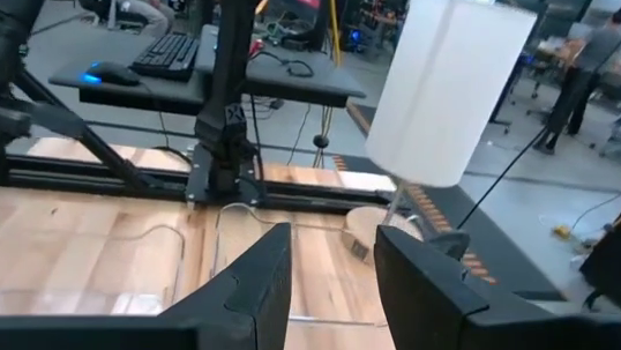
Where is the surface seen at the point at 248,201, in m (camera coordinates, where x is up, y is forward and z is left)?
(-0.047, 0.666, 0.111)

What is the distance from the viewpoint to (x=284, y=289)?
3.38 inches

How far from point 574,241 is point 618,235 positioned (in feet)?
2.19

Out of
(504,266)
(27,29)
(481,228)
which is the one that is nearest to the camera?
(27,29)

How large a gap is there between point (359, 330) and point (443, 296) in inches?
18.65

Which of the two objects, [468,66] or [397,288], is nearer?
[397,288]

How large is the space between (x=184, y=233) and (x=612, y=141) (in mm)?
5450

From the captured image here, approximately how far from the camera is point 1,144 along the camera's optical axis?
329mm

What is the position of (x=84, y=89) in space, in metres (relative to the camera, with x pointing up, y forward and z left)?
(0.201, 0.856, 0.530)

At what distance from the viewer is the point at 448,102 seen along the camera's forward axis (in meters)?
0.49

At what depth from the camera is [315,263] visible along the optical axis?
0.59m

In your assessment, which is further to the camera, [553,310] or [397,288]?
[553,310]

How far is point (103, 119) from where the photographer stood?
2.48 meters

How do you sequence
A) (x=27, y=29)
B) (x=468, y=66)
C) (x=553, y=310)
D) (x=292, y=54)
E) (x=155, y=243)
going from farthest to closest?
(x=553, y=310)
(x=292, y=54)
(x=155, y=243)
(x=468, y=66)
(x=27, y=29)

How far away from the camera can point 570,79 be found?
13.179 ft

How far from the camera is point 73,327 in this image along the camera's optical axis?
0.03 m

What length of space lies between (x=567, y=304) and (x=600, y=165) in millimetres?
2984

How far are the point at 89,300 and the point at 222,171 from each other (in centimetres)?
28.5

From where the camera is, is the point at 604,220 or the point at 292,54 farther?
the point at 604,220

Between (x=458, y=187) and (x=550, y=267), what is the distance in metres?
0.87

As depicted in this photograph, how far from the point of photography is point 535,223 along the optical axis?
8.811 ft

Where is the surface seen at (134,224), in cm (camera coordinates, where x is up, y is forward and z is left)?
(-7.7, 57.3, 27.4)

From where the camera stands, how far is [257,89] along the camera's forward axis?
3.126 feet
